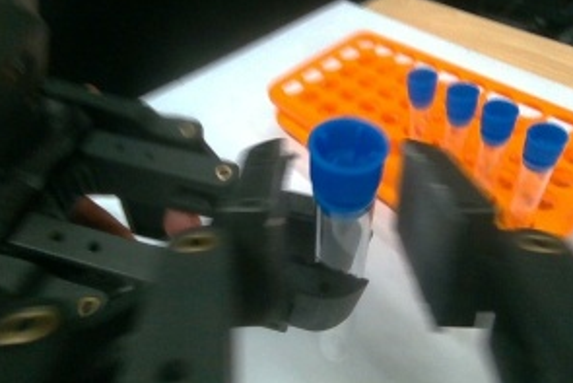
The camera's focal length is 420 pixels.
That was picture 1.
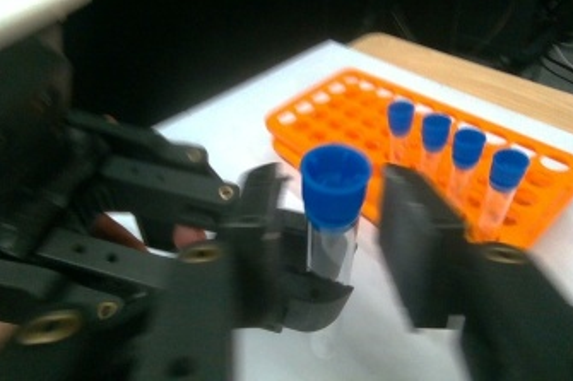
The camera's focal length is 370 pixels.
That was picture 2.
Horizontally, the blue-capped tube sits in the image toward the right.
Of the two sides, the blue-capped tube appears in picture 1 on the right.
